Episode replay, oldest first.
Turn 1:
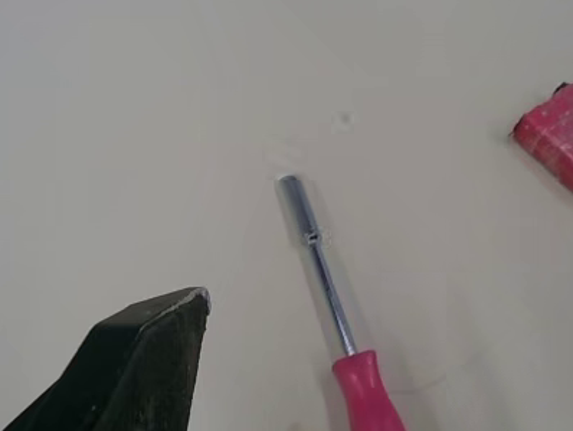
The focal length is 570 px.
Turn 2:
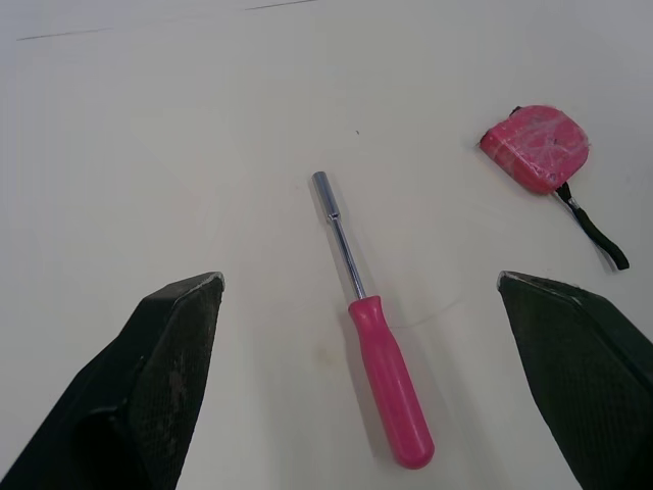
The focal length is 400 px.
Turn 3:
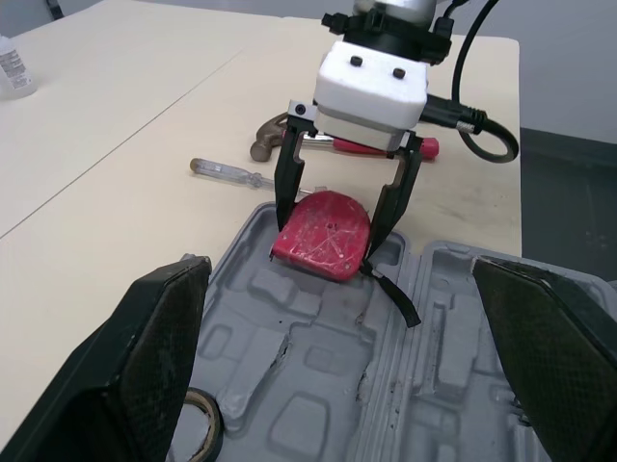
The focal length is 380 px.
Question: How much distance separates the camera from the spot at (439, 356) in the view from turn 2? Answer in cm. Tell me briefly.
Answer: Close to 22.9 centimeters.

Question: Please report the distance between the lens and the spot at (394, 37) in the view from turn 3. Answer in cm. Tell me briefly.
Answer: Depth: 19.9 centimeters.

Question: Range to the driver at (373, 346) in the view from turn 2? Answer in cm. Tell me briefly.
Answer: I'd estimate 21.3 centimeters.

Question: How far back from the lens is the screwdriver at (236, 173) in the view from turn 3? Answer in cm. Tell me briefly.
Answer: Its depth is about 34.8 centimeters.

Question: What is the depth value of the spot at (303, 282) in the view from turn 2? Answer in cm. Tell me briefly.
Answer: Depth: 24.0 centimeters.

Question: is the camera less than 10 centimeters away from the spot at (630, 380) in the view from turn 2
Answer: Yes.

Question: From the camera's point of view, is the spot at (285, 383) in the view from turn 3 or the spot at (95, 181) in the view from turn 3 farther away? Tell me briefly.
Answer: The more distant is the spot at (95, 181) in the view from turn 3.

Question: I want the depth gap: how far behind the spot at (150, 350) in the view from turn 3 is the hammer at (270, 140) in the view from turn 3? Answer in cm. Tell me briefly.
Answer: The hammer at (270, 140) in the view from turn 3 is 31.5 centimeters farther back.

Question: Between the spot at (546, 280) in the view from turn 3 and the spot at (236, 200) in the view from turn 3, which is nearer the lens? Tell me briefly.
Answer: I'd say the spot at (546, 280) in the view from turn 3.

